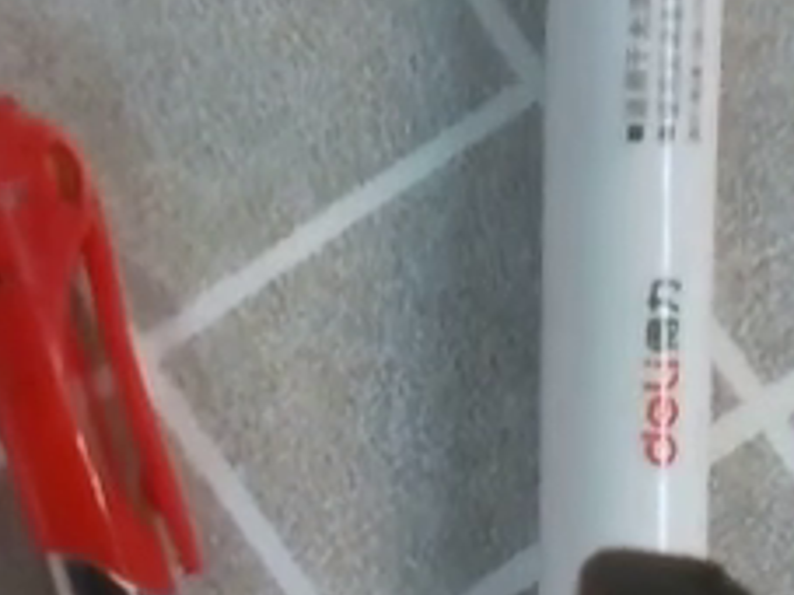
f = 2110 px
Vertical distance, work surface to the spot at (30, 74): 0.0 inches
